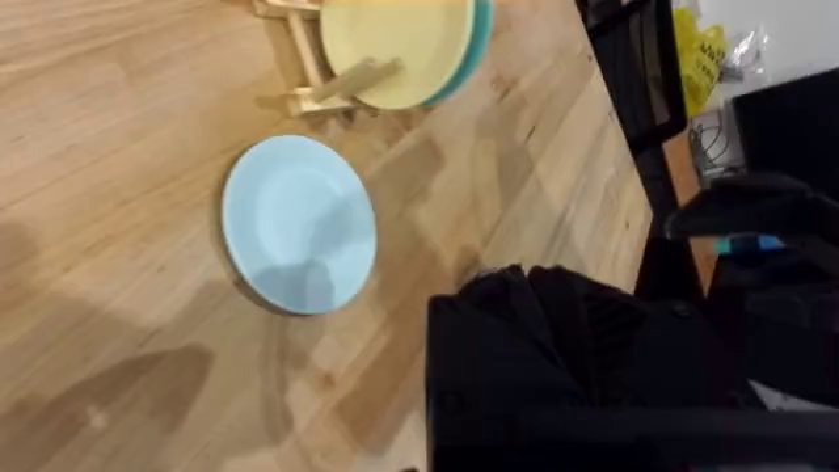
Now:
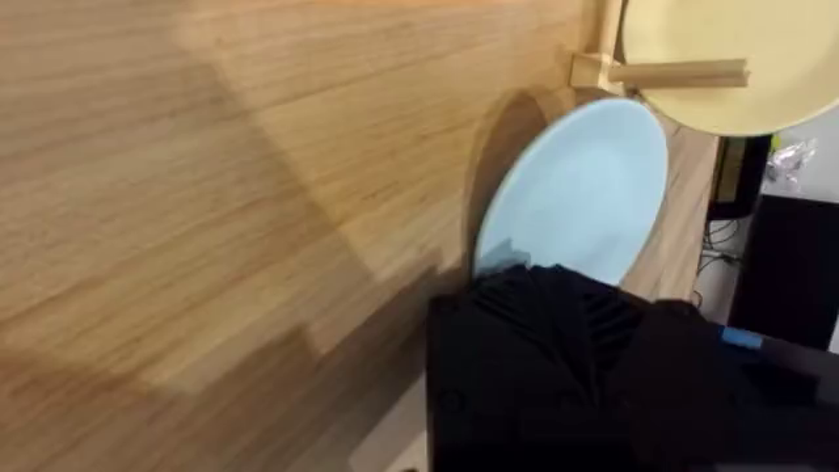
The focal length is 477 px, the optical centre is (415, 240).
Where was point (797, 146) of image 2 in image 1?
[749, 38]
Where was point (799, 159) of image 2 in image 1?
[756, 50]
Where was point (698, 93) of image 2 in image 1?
[387, 84]
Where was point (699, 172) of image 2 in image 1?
[578, 113]
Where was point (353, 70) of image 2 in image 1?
[32, 185]
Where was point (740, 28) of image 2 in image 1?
[389, 29]
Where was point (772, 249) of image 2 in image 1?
[769, 143]
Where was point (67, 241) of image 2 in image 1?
out of view
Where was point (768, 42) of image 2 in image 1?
[408, 32]
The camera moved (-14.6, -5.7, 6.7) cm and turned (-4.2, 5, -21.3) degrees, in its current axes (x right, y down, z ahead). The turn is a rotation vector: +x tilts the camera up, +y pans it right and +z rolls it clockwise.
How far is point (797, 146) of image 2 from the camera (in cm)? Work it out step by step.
Same point in image 1: (749, 38)
Lens distortion: small
With the camera's turn undone = (749, 38) rotated by (4.2, -5, 21.3) degrees = (751, 135)
Shift in x = 751 - 797 = -46 px
Pixels from centre = 751 - 415 = 336 px
Depth = (focal length * move right - pixels from centre * move ahead) / shift = (477 * (-14.6) - 336 * 6.7) / (-46) = (-6964.2 - 2251.2) / (-46) = -9215.4 / (-46) = 200.3 cm
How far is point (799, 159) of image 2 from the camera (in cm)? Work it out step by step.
Same point in image 1: (756, 50)
Lens distortion: small
With the camera's turn undone = (756, 50) rotated by (4.2, -5, 21.3) degrees = (753, 148)
Shift in x = 753 - 799 = -46 px
Pixels from centre = 753 - 415 = 338 px
Depth = (focal length * move right - pixels from centre * move ahead) / shift = (477 * (-14.6) - 338 * 6.7) / (-46) = (-6964.2 - 2264.6) / (-46) = -9228.8 / (-46) = 200.6 cm
